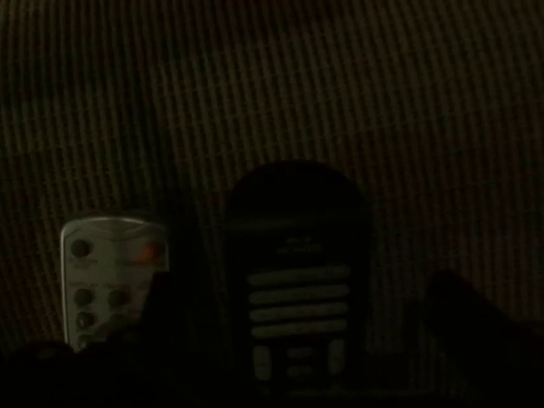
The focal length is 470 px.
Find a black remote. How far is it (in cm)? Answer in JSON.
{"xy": [297, 213], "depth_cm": 17.0}
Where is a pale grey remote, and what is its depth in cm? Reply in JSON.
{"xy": [112, 245], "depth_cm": 19.1}
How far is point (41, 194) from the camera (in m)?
0.21
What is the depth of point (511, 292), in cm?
20.0
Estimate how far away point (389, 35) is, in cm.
19.1
